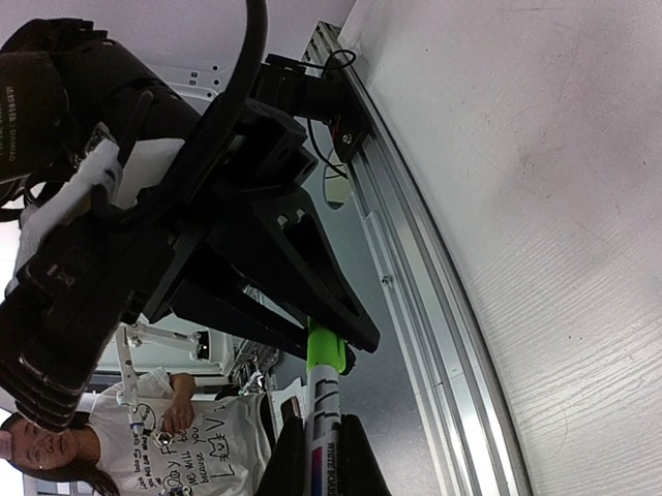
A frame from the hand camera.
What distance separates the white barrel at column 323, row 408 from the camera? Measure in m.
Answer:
0.093 m
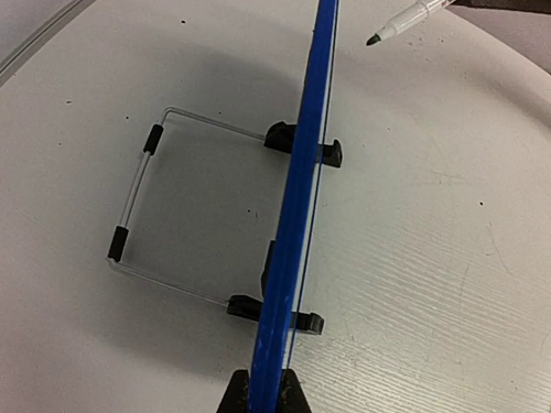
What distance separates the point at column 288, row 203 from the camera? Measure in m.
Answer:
0.082 m
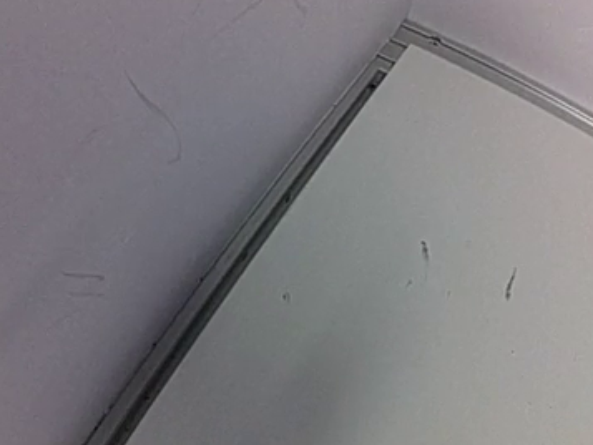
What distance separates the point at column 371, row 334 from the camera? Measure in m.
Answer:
0.332 m
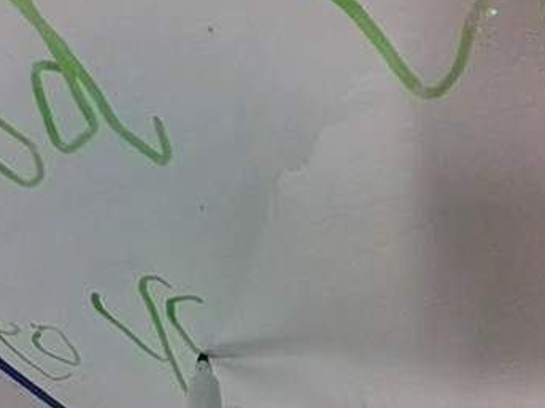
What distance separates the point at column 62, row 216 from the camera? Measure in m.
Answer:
0.107 m
